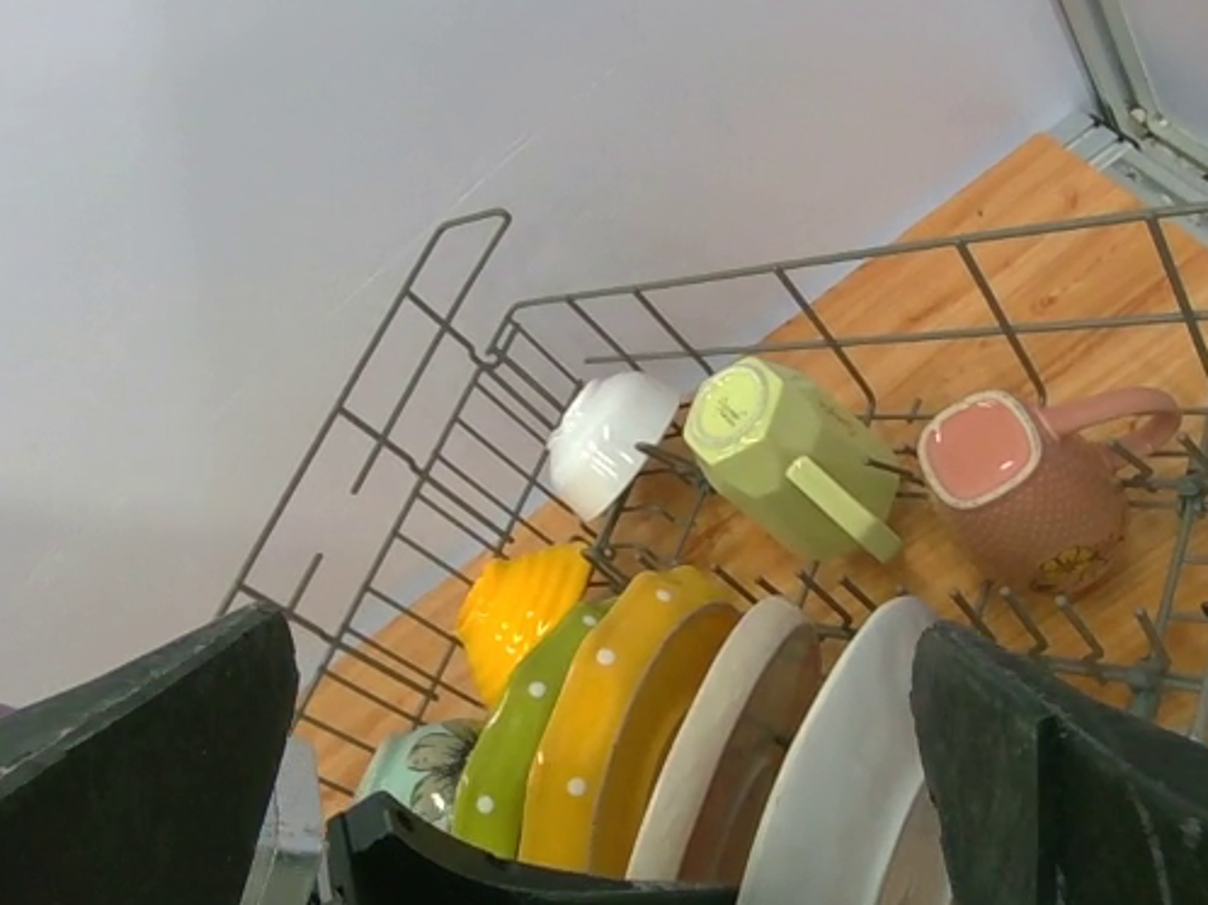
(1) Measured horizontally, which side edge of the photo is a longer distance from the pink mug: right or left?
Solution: left
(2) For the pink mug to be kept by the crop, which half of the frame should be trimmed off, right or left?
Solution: left
